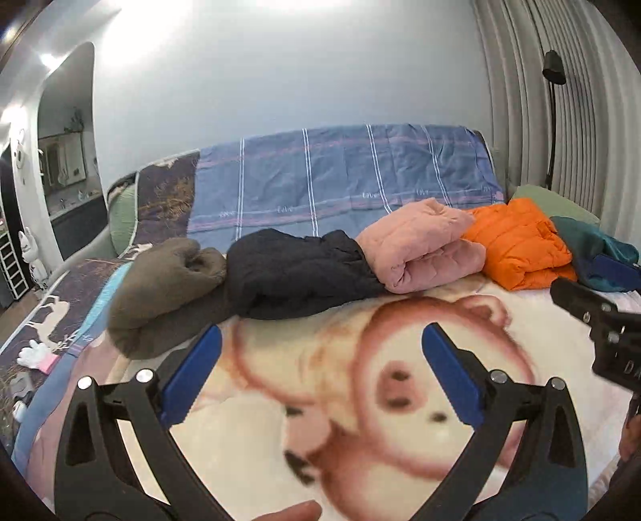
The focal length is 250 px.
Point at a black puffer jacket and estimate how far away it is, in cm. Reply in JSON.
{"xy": [279, 275], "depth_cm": 35.7}
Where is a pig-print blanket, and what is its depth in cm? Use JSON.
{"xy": [330, 407], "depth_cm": 24.5}
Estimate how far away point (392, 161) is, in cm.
107.2
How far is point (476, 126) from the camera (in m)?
1.222
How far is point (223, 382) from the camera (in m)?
0.283
